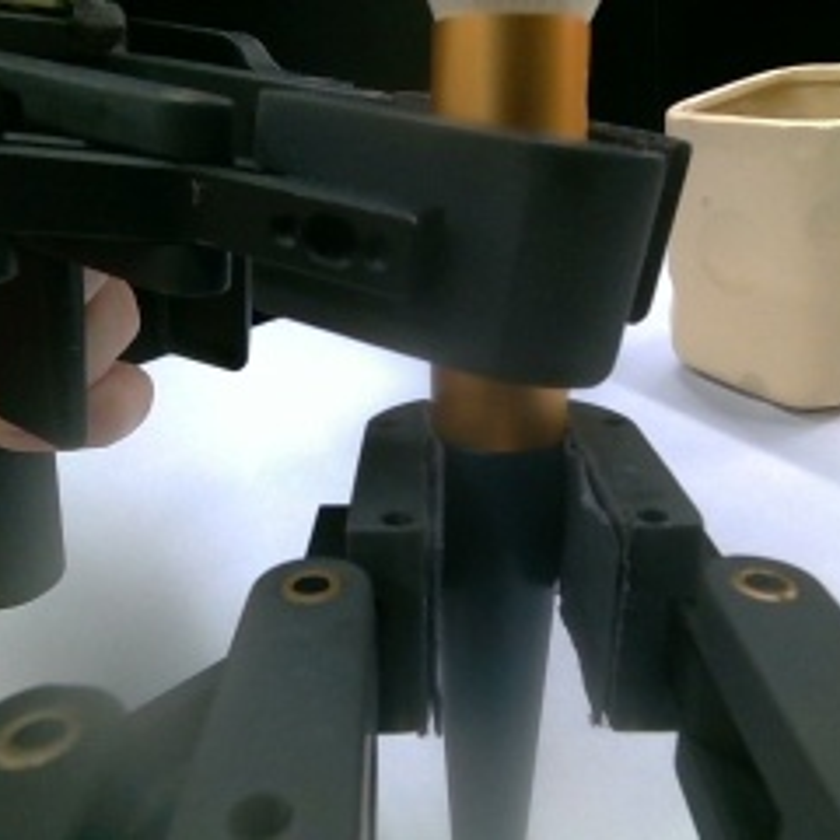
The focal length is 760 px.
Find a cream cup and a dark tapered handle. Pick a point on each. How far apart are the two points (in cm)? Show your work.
Cream cup: pixel (817, 225), depth ~ 24.2 cm
Dark tapered handle: pixel (495, 631), depth ~ 8.4 cm
Gap across the image ~ 14.5 cm
Depth gap = 24.2 - 8.4 = 15.8 cm
Straight-line distance = sqrt(gap across the image**2 + depth gap**2) = sqrt(14.5**2 + 15.8**2) = 21.4 cm
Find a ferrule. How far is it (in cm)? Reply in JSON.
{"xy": [505, 68], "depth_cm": 6.7}
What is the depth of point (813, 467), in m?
0.26
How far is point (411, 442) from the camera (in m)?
0.08
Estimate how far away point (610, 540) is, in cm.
6.9
